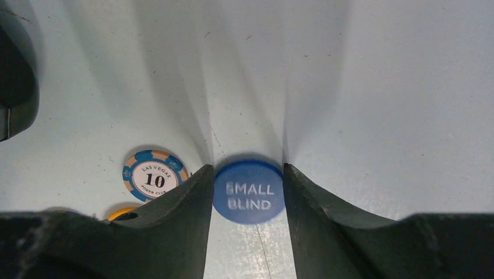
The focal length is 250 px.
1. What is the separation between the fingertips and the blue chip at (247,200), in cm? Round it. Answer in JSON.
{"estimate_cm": 2}
